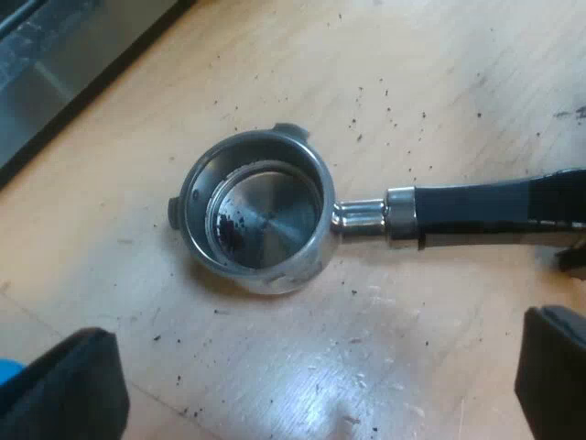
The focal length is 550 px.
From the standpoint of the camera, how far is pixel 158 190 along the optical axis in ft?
0.798

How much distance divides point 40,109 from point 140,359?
0.349 ft

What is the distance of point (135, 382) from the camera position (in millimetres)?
211

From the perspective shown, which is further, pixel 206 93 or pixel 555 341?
pixel 206 93

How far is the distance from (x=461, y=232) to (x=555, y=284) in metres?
0.066

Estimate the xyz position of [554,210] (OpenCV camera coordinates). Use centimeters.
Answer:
(9.3, -0.9, 20.5)

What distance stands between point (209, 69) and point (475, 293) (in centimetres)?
16.2

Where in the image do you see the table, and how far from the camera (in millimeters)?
(439,93), 281 millimeters

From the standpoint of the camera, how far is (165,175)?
246 mm

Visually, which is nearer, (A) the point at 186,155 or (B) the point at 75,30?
(B) the point at 75,30

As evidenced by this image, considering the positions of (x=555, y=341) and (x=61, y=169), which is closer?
(x=555, y=341)

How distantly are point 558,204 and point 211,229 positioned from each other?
130mm

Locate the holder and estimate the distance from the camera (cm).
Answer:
(255, 215), 22.2 cm

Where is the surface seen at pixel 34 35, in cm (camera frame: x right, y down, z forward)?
(-9.9, -7.4, 20.8)

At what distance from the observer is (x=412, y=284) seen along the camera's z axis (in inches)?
9.41

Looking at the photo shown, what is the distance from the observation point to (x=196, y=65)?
0.270 m

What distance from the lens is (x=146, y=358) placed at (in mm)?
215

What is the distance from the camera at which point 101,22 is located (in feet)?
0.738

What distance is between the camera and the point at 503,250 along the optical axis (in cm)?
25.1
